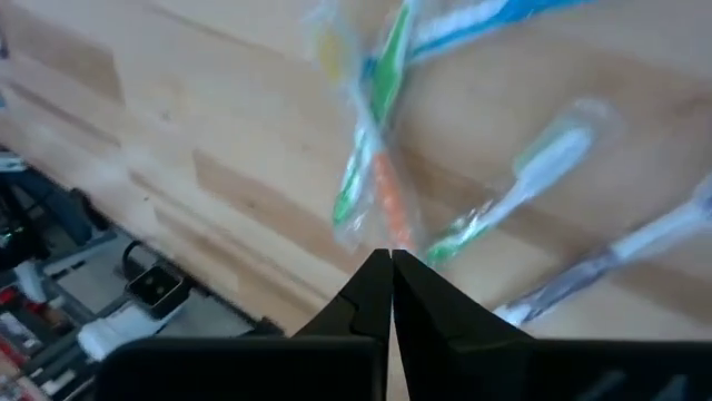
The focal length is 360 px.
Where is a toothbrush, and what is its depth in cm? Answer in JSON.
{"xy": [557, 150], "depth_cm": 13.8}
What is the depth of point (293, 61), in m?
0.187
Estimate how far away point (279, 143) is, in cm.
22.3
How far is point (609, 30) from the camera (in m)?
0.117
